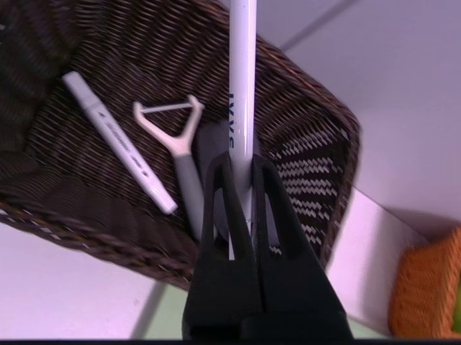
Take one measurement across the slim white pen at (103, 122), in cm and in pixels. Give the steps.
Real span ≈ 15.5 cm
Endpoints: (67, 73), (170, 212)
Apparent span = √((170 - 67)² + (212 - 73)²) = 173 px
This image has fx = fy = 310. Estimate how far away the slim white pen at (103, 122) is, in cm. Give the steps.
Depth = focal length · real span / apparent span = 310 · 15.5 / 173 = 27.8 cm
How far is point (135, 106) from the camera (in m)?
0.302
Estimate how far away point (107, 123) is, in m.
0.273
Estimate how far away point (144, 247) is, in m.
0.202
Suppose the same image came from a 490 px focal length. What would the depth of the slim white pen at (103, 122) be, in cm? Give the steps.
Depth = focal length · real span / apparent span = 490 · 15.5 / 173 = 43.9 cm
